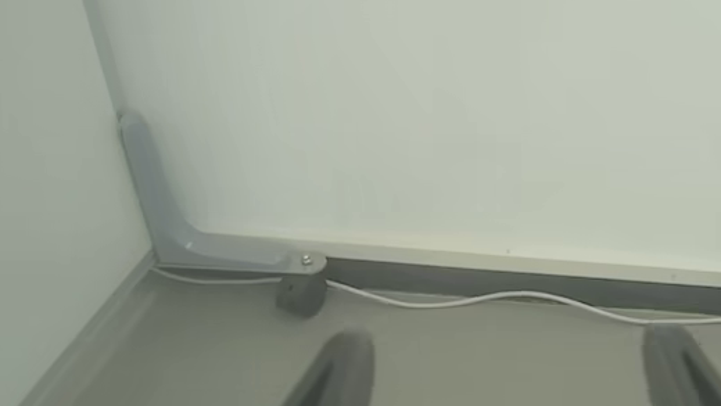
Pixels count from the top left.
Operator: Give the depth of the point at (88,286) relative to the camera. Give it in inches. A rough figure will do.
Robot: about 32 in
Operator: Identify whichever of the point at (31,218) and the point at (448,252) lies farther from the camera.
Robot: the point at (448,252)
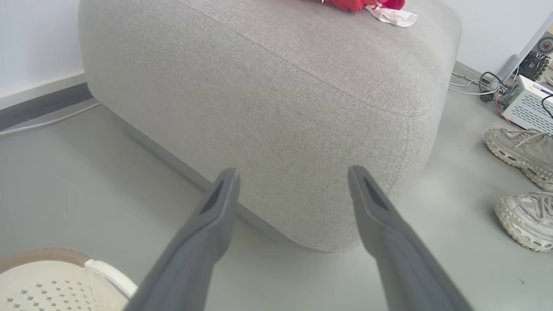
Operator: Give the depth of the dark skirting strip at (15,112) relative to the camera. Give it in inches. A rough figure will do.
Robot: about 23 in
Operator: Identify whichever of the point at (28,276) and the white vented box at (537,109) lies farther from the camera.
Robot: the white vented box at (537,109)
